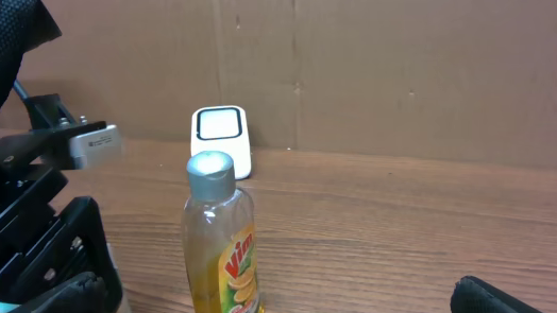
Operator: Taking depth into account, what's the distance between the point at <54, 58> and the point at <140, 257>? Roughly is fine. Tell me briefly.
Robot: 22 inches
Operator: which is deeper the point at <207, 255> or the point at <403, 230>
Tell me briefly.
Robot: It would be the point at <403, 230>.
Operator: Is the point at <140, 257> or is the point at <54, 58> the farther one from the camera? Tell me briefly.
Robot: Probably the point at <54, 58>.
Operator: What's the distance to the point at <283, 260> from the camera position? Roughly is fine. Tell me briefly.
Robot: Depth: 15 inches.
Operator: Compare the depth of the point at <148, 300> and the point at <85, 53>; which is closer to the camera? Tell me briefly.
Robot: That would be the point at <148, 300>.
